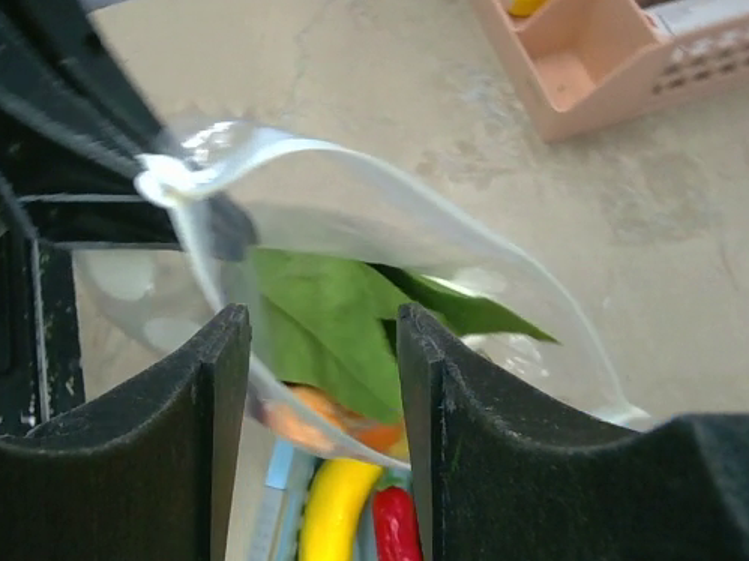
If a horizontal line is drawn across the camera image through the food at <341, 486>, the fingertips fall above it.
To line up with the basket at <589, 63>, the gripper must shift right.
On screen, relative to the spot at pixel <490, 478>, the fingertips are higher.
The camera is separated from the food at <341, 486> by 345 millimetres.
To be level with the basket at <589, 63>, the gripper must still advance 333 millimetres.
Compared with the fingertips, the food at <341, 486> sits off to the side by 10 millimetres right.
